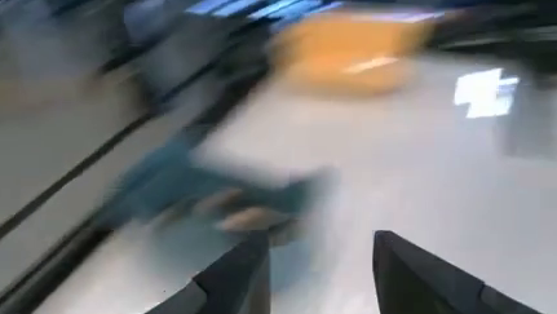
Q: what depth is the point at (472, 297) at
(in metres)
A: 0.07
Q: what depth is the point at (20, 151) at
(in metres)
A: 2.02
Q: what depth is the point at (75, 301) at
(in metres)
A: 0.30
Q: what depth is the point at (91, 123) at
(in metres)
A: 2.20
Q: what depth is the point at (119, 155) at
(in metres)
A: 1.92
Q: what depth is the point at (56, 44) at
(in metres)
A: 2.60
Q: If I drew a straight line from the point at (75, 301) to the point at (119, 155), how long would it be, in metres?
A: 1.72
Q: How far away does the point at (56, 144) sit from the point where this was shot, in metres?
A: 2.05
